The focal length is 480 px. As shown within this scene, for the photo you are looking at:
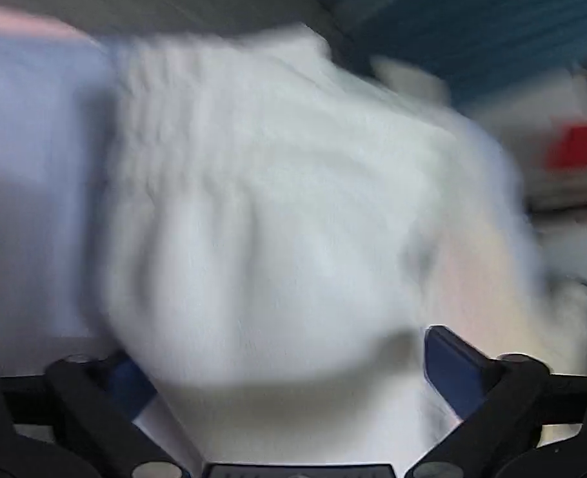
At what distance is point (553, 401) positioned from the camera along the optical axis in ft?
0.274

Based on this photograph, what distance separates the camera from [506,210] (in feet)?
2.235

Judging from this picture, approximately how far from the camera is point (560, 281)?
138.4 centimetres

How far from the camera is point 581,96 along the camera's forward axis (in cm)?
155.6

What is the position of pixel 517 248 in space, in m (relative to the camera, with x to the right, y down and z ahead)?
(0.329, 0.016, 0.668)

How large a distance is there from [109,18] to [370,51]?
1161mm

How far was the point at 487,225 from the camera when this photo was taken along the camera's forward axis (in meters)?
0.574

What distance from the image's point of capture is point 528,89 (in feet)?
5.500

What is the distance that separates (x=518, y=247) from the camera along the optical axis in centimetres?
67.8

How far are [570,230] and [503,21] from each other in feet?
2.788

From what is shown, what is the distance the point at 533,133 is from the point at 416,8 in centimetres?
69.1

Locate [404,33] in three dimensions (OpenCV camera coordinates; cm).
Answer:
(45.4, -83.5, 183.0)

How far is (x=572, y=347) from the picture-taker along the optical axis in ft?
4.250

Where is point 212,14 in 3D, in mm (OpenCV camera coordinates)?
(-253, -693, 1388)

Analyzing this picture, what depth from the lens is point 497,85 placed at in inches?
66.48
